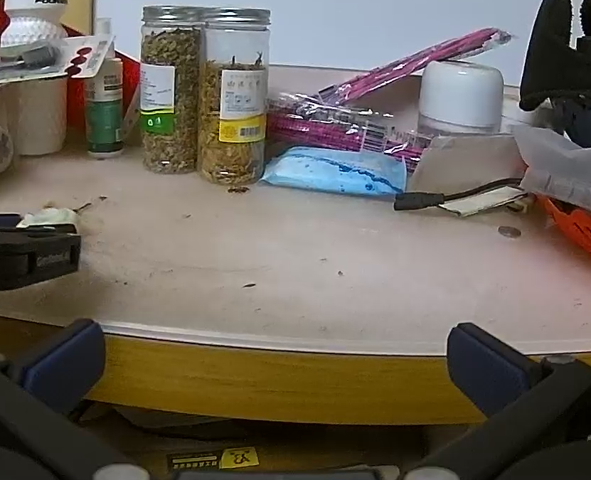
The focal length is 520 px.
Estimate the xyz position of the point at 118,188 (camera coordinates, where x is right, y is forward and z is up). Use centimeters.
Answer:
(-14.3, 41.2, 4.1)

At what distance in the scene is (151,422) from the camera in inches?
15.10

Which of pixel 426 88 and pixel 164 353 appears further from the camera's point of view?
pixel 426 88

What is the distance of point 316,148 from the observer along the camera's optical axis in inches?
19.14

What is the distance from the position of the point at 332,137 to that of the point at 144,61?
182 mm

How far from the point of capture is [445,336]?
0.830 ft

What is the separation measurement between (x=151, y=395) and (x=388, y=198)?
0.252 metres

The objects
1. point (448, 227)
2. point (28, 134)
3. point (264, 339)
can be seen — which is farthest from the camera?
point (28, 134)

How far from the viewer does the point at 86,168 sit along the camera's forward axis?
1.483ft

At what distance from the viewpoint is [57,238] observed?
21.9 centimetres

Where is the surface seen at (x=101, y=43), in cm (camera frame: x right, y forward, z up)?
(-16.6, 41.2, 16.7)

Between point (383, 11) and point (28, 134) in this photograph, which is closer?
point (28, 134)

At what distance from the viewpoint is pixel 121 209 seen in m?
0.371

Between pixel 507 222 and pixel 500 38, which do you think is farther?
pixel 500 38

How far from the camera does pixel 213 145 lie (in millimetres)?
424

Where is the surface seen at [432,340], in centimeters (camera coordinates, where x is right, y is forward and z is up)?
(6.6, 25.0, -5.0)

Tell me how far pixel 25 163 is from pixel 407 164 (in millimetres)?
355

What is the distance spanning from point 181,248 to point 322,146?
0.694ft

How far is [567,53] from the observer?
0.326 metres

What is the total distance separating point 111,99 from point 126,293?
10.56 inches

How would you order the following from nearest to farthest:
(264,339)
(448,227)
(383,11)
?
(264,339) → (448,227) → (383,11)

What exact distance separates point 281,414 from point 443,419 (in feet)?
0.282

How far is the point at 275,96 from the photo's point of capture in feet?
1.591
